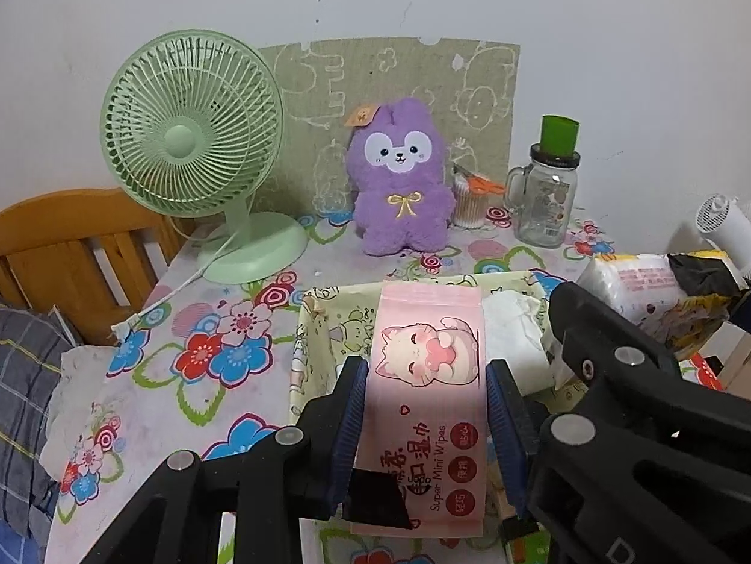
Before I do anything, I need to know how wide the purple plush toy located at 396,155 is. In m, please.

About 0.121 m, judging by the image.

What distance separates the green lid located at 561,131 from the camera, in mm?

That's 444 mm.

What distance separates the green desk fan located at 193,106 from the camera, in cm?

It's 28.5 cm away.

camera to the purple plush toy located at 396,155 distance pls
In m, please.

Maybe 0.478 m.

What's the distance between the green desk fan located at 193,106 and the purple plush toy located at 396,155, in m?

Around 0.270 m.

